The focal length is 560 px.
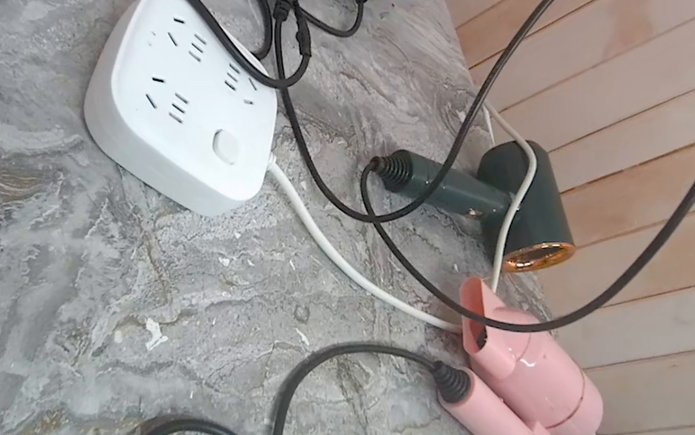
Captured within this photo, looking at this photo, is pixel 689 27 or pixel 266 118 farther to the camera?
pixel 689 27

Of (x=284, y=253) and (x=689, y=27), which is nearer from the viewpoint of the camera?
(x=284, y=253)

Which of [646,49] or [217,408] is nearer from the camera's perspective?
[217,408]

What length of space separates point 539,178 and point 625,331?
25.5 centimetres

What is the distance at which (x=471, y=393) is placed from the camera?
41.4 cm

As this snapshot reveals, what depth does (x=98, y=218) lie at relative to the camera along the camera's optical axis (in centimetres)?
25.3

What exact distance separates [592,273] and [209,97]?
1.850ft

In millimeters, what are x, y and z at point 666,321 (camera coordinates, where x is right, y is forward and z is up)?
(356, 670, -110)

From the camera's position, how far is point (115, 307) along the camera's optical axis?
248 millimetres

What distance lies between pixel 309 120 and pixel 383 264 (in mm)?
113

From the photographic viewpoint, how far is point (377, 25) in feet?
1.74

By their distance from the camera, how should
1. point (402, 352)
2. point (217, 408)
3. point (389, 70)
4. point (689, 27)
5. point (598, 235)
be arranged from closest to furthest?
1. point (217, 408)
2. point (402, 352)
3. point (389, 70)
4. point (689, 27)
5. point (598, 235)

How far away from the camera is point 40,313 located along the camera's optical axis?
0.22 meters

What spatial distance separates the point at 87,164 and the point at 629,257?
0.62 meters

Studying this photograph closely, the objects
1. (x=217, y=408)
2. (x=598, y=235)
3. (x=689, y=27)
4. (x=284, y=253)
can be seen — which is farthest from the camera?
(x=598, y=235)

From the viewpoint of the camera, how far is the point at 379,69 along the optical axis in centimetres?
50.9

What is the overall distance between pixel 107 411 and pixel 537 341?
33.2 cm

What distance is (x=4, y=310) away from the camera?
0.21m

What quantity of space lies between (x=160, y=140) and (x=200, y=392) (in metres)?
0.11

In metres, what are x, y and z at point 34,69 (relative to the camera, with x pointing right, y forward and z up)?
(-0.145, 0.249, 0.064)

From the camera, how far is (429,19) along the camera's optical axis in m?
0.64

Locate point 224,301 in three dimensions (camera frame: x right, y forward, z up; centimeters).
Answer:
(-6.7, 29.7, -4.2)

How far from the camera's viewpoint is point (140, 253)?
0.27 meters
